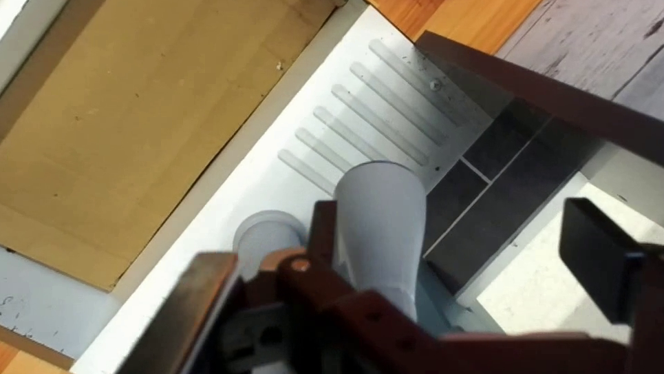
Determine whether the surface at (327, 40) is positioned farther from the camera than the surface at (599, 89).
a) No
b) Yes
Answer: b)
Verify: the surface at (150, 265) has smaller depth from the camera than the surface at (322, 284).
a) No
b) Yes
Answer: a)
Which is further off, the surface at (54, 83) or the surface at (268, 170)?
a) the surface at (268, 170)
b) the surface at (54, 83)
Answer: b)
